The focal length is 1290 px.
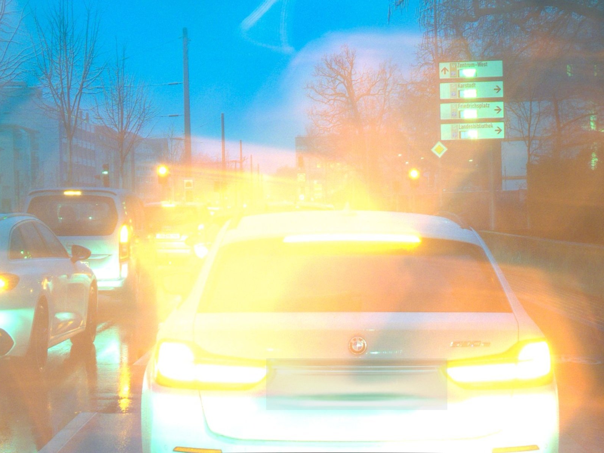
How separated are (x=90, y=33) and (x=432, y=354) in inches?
1198

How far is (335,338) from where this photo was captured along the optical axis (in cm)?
499

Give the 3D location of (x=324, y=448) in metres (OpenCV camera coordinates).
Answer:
(0.08, 0.85, 4.97)

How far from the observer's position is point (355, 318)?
5.01m

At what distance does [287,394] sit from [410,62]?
39094mm

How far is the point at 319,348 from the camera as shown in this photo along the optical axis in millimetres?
4981

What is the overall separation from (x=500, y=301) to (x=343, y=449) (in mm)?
833

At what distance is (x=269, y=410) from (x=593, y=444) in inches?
49.1

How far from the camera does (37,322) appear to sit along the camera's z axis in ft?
35.6

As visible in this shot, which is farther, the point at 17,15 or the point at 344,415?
the point at 17,15

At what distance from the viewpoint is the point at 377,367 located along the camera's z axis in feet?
16.3

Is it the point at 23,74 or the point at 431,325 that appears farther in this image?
the point at 23,74

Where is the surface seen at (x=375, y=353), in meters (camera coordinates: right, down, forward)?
(0.28, 0.48, 4.97)

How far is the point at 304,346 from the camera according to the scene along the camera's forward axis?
197 inches

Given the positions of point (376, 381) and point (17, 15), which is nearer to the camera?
point (376, 381)

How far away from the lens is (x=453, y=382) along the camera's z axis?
4974 millimetres

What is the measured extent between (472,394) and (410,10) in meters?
31.5

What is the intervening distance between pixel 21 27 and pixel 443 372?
69.2 feet

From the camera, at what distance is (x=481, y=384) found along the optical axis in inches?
198

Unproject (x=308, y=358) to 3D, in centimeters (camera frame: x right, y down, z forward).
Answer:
(3, 50, 499)

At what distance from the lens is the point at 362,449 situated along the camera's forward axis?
16.3 feet
